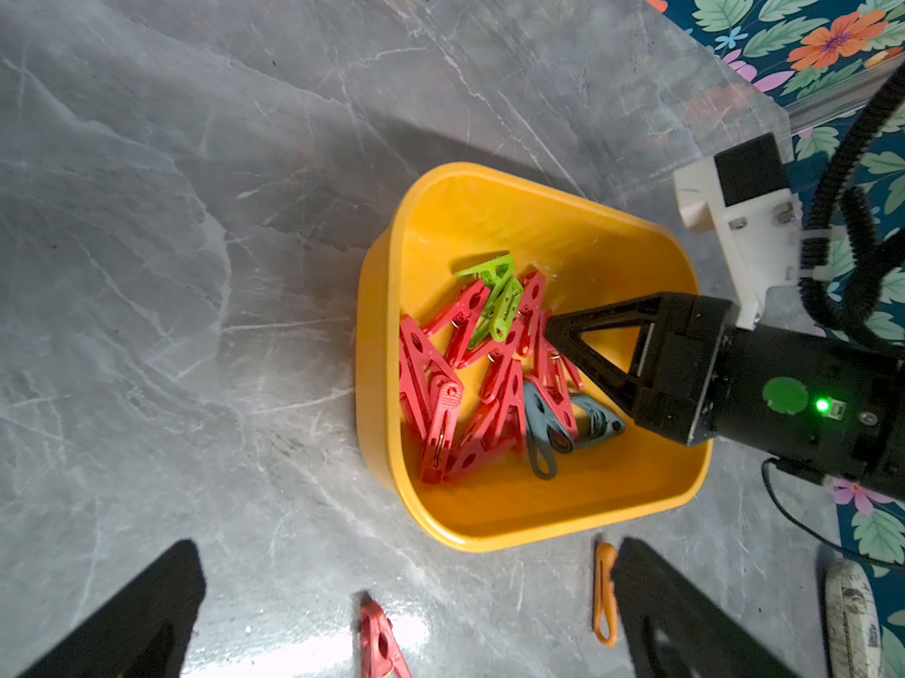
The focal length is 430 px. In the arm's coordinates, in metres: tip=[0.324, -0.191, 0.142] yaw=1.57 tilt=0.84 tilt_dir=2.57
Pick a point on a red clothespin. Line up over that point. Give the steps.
Red clothespin: pixel (383, 659)
Spot straight below the gripper: (278, 484)
Gap right in the image ~ 0.053 m
Gap up in the image ~ -0.079 m
Image right, in the arm's axes = (cos(yaw), sin(yaw)) = (cos(1.57), sin(1.57)) = (0.001, 1.000)
Image up, in the arm's axes = (-sin(yaw), cos(yaw)) = (-1.000, 0.001)
Move = gap right * image right + gap up * image up = 0.053 * (0.001, 1.000) + (-0.079) * (-1.000, 0.001) = (0.079, 0.053) m
Goal = tip + move = (0.324, -0.191) + (0.079, 0.053) = (0.403, -0.138) m
Distance to move = sqrt(0.079**2 + 0.053**2) = 0.095 m
Lined up to begin with (within 0.02 m)? 0.095 >= 0.02, so no
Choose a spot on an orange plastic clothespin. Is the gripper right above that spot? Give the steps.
Orange plastic clothespin: pixel (599, 604)
Spot straight below the gripper: (278, 484)
Gap right in the image ~ 0.222 m
Gap up in the image ~ -0.092 m
Image right, in the arm's axes = (cos(yaw), sin(yaw)) = (cos(1.57), sin(1.57)) = (0.001, 1.000)
Image up, in the arm's axes = (-sin(yaw), cos(yaw)) = (-1.000, 0.001)
Move = gap right * image right + gap up * image up = 0.222 * (0.001, 1.000) + (-0.092) * (-1.000, 0.001) = (0.092, 0.222) m
Goal = tip + move = (0.324, -0.191) + (0.092, 0.222) = (0.416, 0.031) m
Distance to move = sqrt(0.092**2 + 0.222**2) = 0.240 m
Lined up (within 0.02 m)? 0.240 >= 0.02, so no
